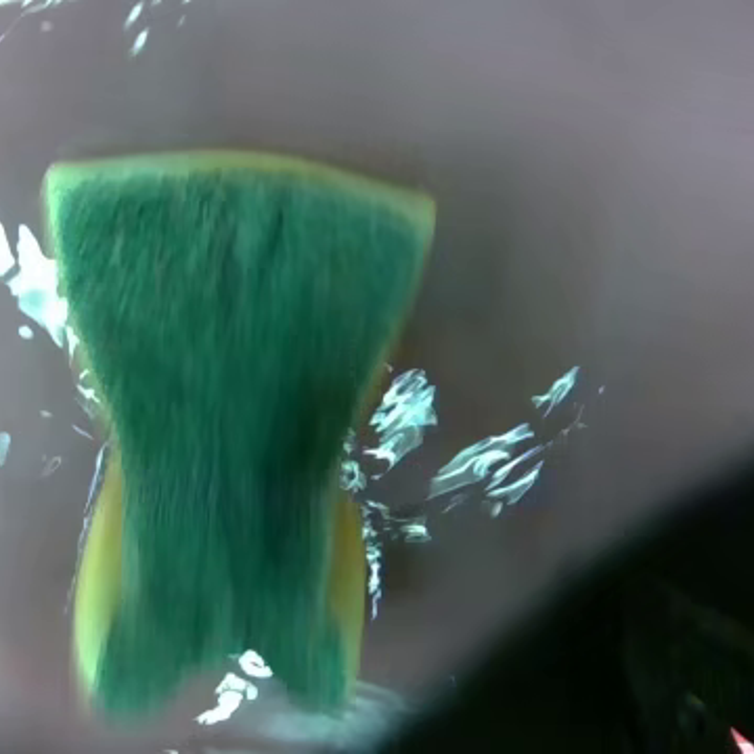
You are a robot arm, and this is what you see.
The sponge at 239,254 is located 5.1 centimeters from the end effector's fingertips.
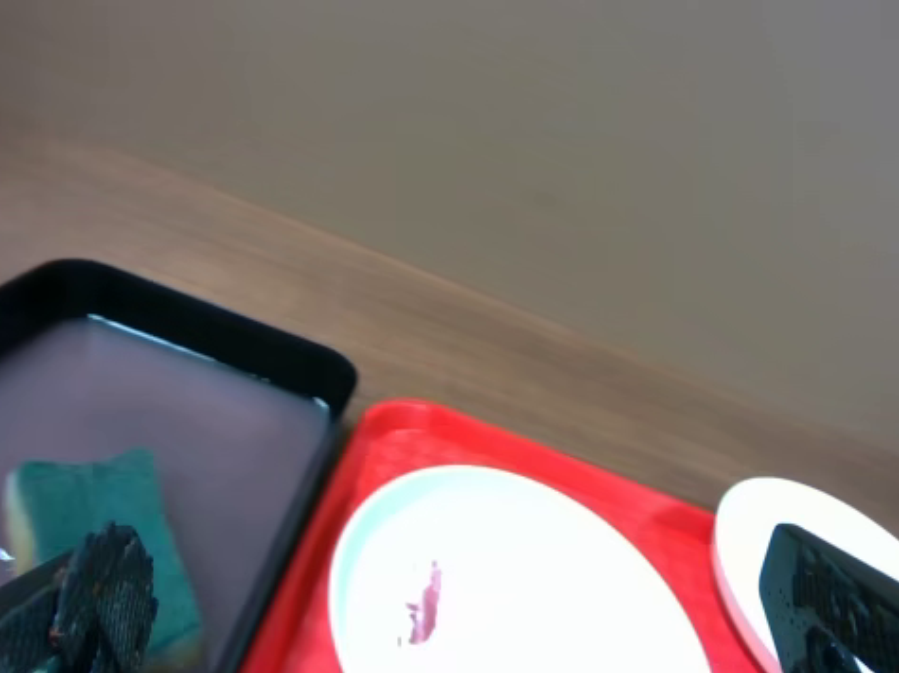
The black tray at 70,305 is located 34.4 centimeters from the end effector's fingertips.
